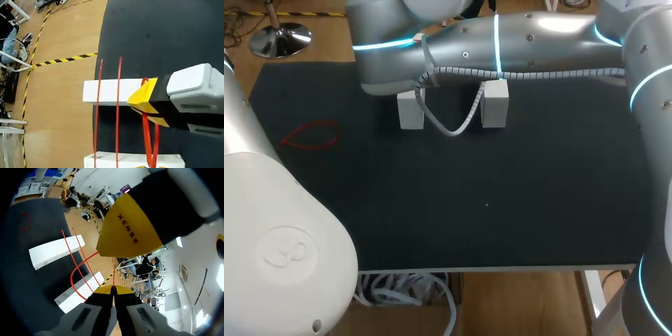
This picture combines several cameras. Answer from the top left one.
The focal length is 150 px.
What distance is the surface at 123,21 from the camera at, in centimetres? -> Approximately 59.6 cm
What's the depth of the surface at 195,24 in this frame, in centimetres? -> Approximately 49.4 cm
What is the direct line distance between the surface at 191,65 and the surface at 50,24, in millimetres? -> Approximately 2154 mm
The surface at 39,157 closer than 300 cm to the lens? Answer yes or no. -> Yes
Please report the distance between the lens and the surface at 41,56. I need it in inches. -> Approximately 72.9 in
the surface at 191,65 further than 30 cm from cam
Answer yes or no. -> Yes
